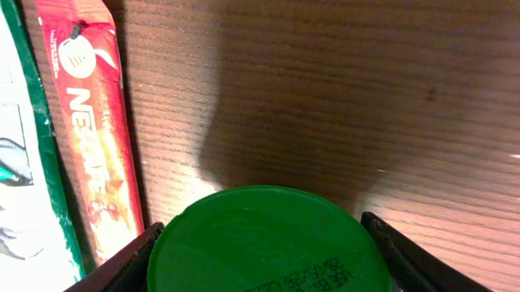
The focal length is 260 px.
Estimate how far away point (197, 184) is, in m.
0.12
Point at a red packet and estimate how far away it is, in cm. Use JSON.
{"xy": [76, 23], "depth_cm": 9.3}
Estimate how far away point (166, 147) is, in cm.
11.5
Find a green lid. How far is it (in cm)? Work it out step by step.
Pixel: (262, 238)
Endpoints: (158, 238), (371, 238)
Span in the image = 371 - 158 = 213 px
Real span ≈ 6.2 cm
Distance from the camera = focal length · real span / span in the image = 260 · 6.2 / 213 = 7.6 cm
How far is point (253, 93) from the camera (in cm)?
9.8
